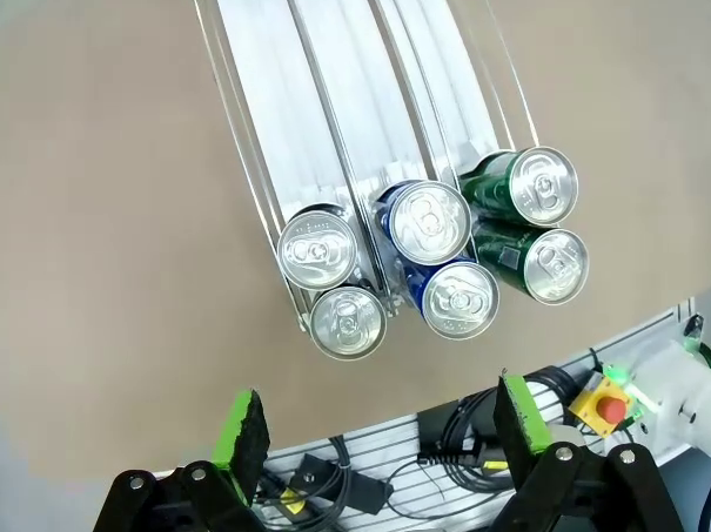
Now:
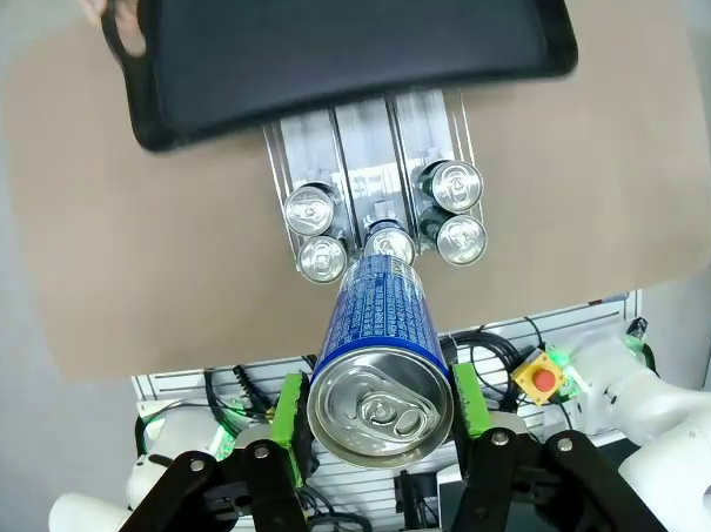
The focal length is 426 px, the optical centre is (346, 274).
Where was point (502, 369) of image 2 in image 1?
[556, 402]
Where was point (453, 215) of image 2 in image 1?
[542, 230]
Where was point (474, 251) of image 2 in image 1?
[572, 281]
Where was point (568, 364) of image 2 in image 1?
[627, 382]
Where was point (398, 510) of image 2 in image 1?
out of view
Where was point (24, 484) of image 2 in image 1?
out of view
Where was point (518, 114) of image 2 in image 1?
[566, 87]
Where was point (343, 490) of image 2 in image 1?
out of view
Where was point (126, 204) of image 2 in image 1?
[62, 264]
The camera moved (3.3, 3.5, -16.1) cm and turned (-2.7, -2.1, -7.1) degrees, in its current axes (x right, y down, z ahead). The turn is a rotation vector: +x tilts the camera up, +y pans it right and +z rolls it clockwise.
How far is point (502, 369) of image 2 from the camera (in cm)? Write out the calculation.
In image 1: (556, 402)
Lens distortion: too large to triangulate
Estimated depth ≈ 75.6 cm
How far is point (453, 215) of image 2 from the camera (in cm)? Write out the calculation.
In image 1: (542, 230)
Lens distortion: too large to triangulate
Estimated depth ≈ 41.7 cm
